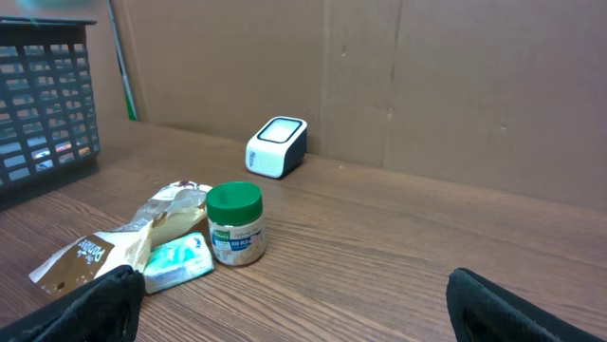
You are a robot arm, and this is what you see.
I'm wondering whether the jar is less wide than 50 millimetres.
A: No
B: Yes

A

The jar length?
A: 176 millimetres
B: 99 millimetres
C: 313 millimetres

B

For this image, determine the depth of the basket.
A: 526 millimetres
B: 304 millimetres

A

